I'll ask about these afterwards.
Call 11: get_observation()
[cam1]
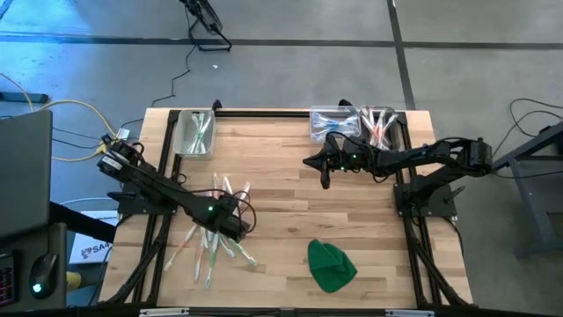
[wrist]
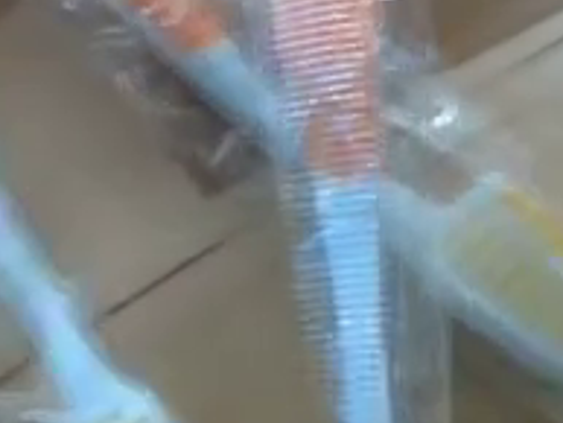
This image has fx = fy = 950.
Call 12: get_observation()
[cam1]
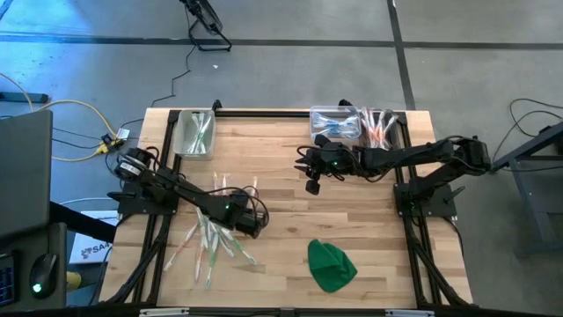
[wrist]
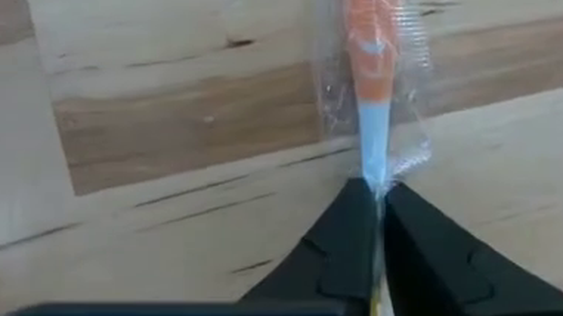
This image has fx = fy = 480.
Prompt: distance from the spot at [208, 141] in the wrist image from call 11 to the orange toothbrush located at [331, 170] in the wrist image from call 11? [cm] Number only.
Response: 1.9

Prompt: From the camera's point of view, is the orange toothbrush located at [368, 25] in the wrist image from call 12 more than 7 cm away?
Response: Yes.

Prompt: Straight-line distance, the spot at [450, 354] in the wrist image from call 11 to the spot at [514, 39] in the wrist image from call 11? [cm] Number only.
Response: 4.1

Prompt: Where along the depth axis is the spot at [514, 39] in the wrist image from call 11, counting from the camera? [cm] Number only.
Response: 12.3

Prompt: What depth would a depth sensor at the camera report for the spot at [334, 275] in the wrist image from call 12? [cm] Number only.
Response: 6.3

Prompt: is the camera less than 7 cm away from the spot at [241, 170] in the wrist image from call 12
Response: No.

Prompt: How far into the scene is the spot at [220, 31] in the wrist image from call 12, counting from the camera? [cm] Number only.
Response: 10.1

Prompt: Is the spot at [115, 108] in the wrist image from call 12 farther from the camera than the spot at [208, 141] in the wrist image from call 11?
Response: No.

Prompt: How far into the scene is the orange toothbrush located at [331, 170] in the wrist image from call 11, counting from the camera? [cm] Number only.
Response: 11.1

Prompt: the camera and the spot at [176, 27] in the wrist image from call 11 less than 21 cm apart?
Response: Yes.

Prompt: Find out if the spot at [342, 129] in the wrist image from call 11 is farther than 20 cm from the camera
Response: No.

